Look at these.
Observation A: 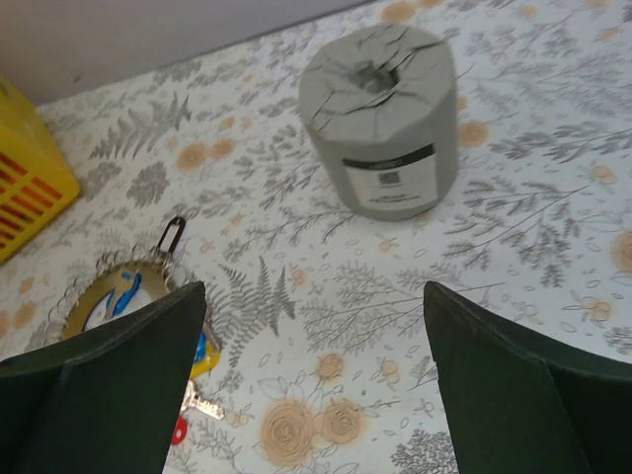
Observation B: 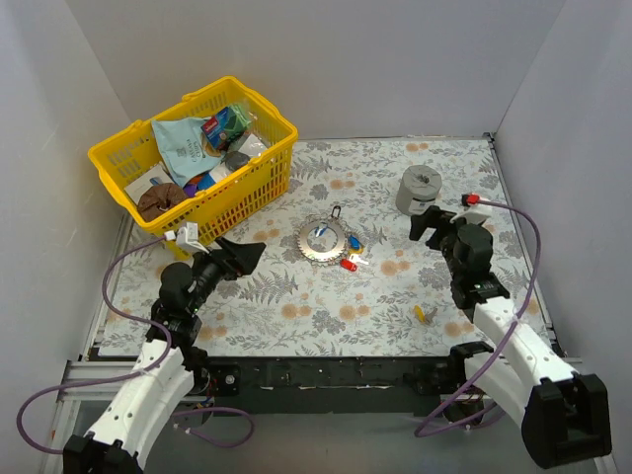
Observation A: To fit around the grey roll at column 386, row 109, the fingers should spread 10.2 centimeters.
